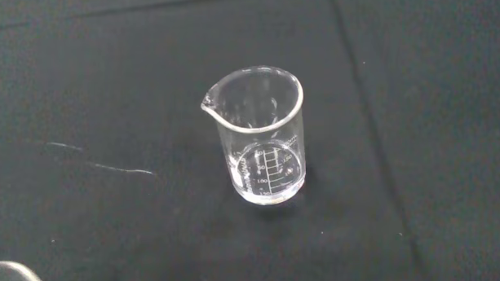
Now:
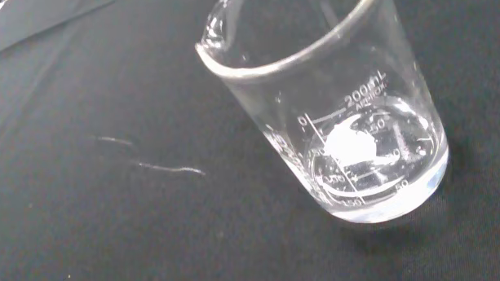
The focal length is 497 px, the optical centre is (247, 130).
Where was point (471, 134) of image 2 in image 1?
[314, 162]
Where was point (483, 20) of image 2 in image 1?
[318, 102]
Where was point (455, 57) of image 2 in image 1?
[305, 121]
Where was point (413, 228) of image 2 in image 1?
[290, 207]
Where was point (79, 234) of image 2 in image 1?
[52, 214]
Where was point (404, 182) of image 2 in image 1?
[290, 184]
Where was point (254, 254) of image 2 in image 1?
[201, 222]
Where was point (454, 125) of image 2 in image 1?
[307, 157]
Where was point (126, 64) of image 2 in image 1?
[58, 86]
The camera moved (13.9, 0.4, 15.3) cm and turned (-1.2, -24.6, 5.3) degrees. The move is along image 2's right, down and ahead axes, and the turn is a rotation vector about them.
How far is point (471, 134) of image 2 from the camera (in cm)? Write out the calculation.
Match in image 1: (314, 162)
Lens distortion: small
Corrected for the turn = (314, 162) rotated by (1.2, 24.6, -5.3) degrees = (563, 137)
Disparity in x = 563 - 471 = 92 px
Pixels from centre = 563 - 247 = 316 px
Depth = (focal length * move right - pixels from centre * move ahead) / disparity = (497 * 13.9 - 316 * 15.3) / 92 = (6908.3 - 4834.8) / 92 = 2073.5 / 92 = 22.5 cm
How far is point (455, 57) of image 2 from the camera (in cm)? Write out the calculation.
Match in image 1: (305, 121)
Lens distortion: small
Corrected for the turn = (305, 121) rotated by (1.2, 24.6, -5.3) degrees = (547, 91)
Disparity in x = 547 - 455 = 92 px
Pixels from centre = 547 - 247 = 300 px
Depth = (focal length * move right - pixels from centre * move ahead) / disparity = (497 * 13.9 - 300 * 15.3) / 92 = (6908.3 - 4590) / 92 = 2318.3 / 92 = 25.2 cm
